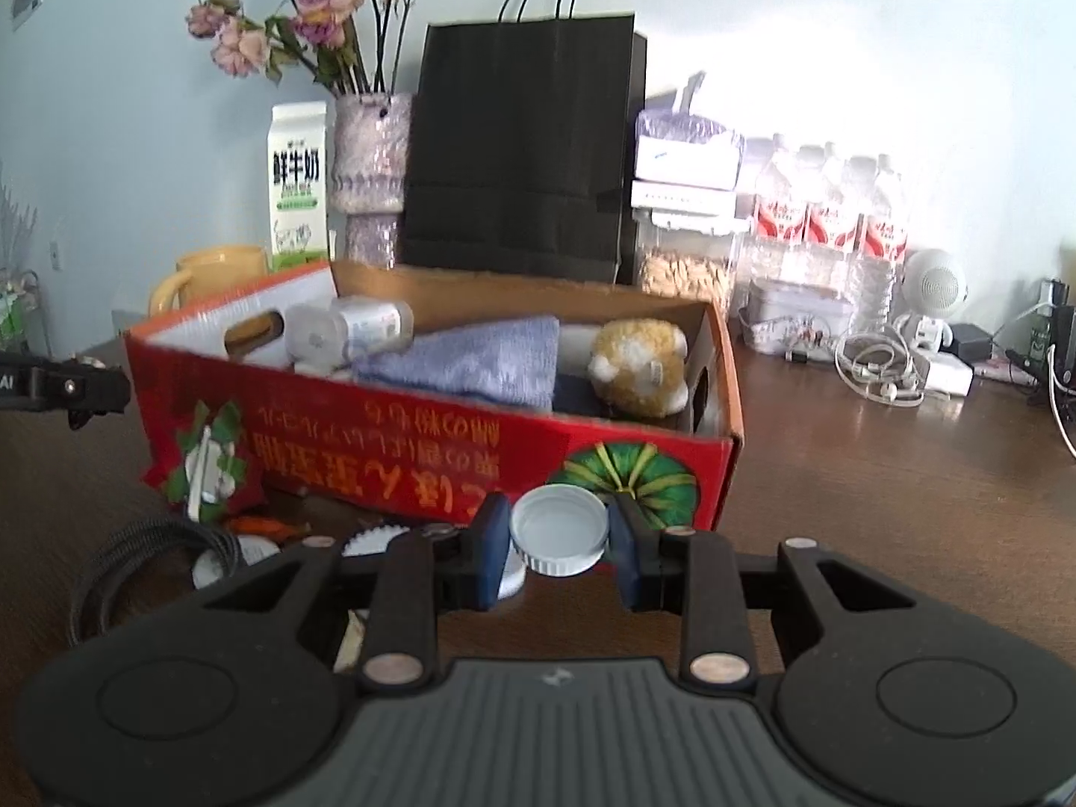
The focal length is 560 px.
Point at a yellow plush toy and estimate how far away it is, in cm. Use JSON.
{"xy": [638, 359], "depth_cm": 29.8}
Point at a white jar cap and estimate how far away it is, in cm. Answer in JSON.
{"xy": [559, 521], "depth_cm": 13.7}
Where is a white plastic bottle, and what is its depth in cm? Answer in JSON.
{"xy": [883, 232], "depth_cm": 52.5}
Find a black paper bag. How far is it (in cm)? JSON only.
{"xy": [518, 181], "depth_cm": 57.0}
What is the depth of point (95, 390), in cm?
15.2
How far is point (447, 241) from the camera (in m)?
0.614
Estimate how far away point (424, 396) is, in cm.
21.1
